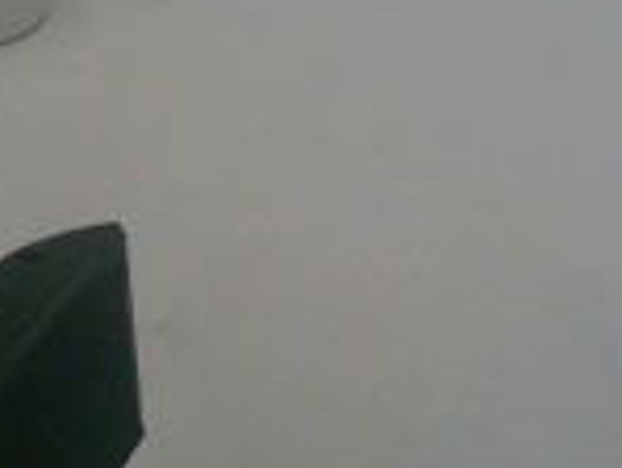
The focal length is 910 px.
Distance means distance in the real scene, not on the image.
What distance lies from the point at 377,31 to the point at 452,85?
3.3 centimetres

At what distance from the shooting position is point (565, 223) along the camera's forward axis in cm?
21.2

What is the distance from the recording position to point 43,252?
0.092 m

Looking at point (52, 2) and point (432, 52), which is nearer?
point (432, 52)

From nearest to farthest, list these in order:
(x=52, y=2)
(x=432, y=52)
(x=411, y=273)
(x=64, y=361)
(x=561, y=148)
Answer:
(x=64, y=361), (x=411, y=273), (x=561, y=148), (x=432, y=52), (x=52, y=2)

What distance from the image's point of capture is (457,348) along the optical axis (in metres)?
0.189

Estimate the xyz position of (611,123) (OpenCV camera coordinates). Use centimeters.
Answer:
(8.1, -3.0, 23.6)

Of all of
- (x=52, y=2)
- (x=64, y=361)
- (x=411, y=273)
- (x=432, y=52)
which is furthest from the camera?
(x=52, y=2)

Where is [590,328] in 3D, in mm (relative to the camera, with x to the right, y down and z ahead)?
(60, 20, 191)

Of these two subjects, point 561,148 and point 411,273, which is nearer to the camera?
point 411,273

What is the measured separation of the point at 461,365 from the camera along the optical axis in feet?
0.610

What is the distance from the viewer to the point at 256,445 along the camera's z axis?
175mm

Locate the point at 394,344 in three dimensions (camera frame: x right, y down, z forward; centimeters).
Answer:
(1.8, 2.3, 19.0)

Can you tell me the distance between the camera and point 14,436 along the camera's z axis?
74 mm

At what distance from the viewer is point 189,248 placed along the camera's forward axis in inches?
8.26

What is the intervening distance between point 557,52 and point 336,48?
0.212 feet

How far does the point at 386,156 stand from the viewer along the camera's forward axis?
0.230 m

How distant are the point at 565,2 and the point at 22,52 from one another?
0.163m

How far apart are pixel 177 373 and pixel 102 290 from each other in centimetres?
10.1

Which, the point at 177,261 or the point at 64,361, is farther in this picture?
the point at 177,261

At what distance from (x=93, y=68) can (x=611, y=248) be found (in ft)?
0.486

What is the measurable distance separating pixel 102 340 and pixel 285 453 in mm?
92

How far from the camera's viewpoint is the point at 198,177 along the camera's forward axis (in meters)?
0.226
